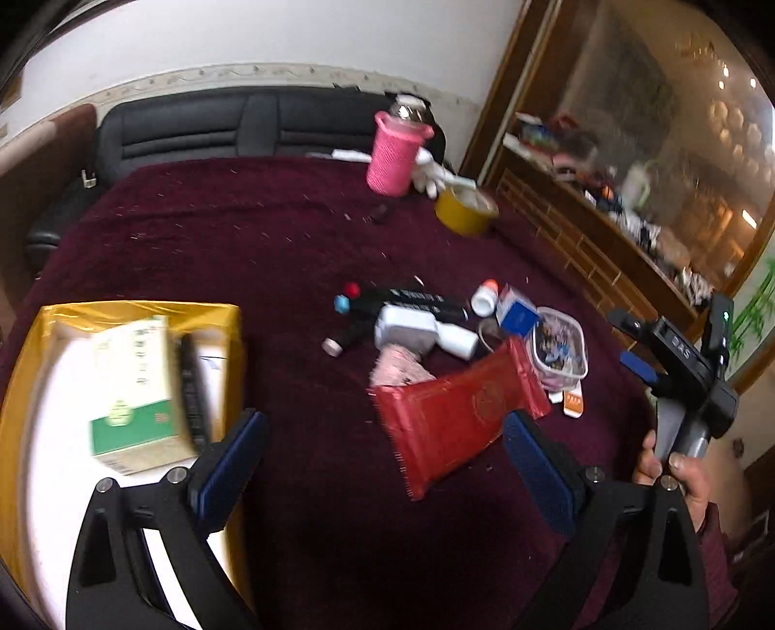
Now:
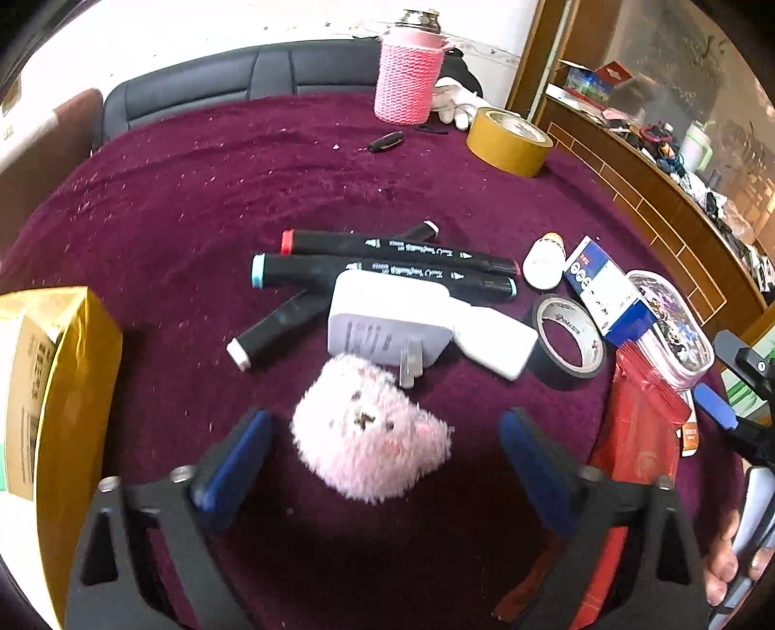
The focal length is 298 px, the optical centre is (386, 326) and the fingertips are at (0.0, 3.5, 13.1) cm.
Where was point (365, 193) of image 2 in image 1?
[375, 256]
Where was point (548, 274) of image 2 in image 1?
[486, 307]
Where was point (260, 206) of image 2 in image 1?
[311, 262]
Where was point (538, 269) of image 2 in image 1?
[480, 304]
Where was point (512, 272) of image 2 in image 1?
[465, 306]
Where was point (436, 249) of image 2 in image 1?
[424, 294]
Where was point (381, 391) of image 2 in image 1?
[411, 362]
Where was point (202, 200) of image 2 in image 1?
[266, 253]
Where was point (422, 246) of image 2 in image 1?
[417, 293]
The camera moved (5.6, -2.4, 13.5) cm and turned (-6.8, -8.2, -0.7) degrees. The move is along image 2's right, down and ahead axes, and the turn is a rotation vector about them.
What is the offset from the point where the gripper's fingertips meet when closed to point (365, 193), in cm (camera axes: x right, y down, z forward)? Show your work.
Match in image 1: (375, 256)
Lens distortion: small
With the camera's turn undone = (375, 256) rotated by (6.8, 8.2, 0.7) degrees = (419, 217)
Disparity in x = 419 - 365 = 54 px
Pixels from centre = 419 - 386 = 33 px
Depth = (focal length × move right - pixels from centre × move ahead) / disparity = (298 × 5.6 - 33 × 13.5) / 54 = (1668.8 - 445.5) / 54 = 1223.3 / 54 = 22.7 cm
Right of the camera ≈ -1.7 cm
Down from the camera ≈ -10.8 cm
From the fingertips = (right, down, depth) - fingertips = (-1.7, -10.8, 22.7) - (0.0, 3.5, 13.1) = (-1.7, -14.3, 9.6) cm
Between the fingers? no
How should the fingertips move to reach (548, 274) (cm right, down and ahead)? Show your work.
Match in image 1: (486, 307)
Lens distortion: too large to triangulate
Depth by eye ≈ 17.5 cm
Right of the camera ≈ 10.7 cm
Down from the camera ≈ -3.5 cm
From the fingertips = (right, down, depth) - fingertips = (10.7, -3.5, 17.5) - (0.0, 3.5, 13.1) = (10.7, -7.0, 4.4) cm
Between the fingers? no
